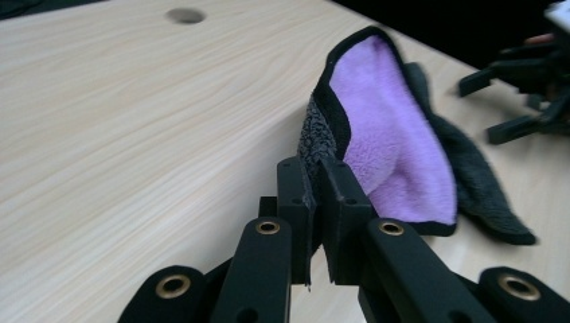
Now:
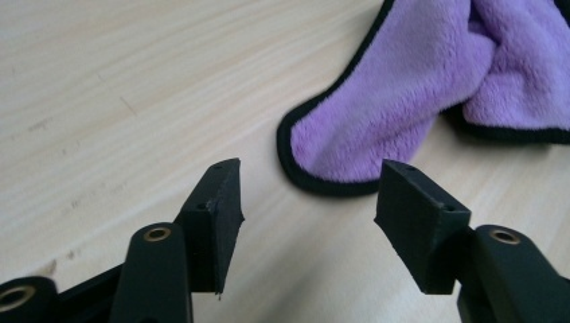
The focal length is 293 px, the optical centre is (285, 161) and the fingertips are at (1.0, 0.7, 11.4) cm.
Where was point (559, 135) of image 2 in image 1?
[436, 226]
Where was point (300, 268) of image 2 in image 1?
out of view
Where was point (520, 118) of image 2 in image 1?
[405, 212]
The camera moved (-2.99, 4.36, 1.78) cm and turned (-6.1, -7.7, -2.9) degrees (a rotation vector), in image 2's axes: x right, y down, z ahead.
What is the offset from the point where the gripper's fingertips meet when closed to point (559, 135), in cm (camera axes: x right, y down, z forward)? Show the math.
In image 1: (436, 226)
Lens distortion: small
Corrected for the turn = (436, 226) rotated by (6.1, 7.7, 2.9) degrees = (483, 207)
Parallax in x = 483 − 559 = -76 px
Pixels from centre = 483 − 285 = 198 px
Depth = (focal length × move right − pixels from centre × move ahead) ÷ parallax = (293 × (-2.99) − 198 × 1.78) ÷ (-76) = (-876.07 − 352.44) ÷ (-76) = -1228.51 ÷ (-76) = 16.2 cm
Right of the camera ≈ 15.4 cm
Down from the camera ≈ -1.5 cm
From the fingertips = (right, down, depth) − fingertips = (15.4, -1.5, 16.2) − (1.0, 0.7, 11.4) = (14.4, -2.2, 4.8) cm
Between the fingers? no
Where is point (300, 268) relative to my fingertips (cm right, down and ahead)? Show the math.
In image 1: out of view, so can't triangulate
Depth by eye ≈ 13.7 cm
Right of the camera = (x − centre x) × depth ÷ focal length = (300 − 285) × 13.7 ÷ 293 = 0.7 cm
Down from the camera = (y − centre y) × depth ÷ focal length = (268 − 161) × 13.7 ÷ 293 = 5.0 cm
From the fingertips = (right, down, depth) − fingertips = (0.7, 5.0, 13.7) − (1.0, 0.7, 11.4) = (-0.3, 4.3, 2.3) cm
Between the fingers? no
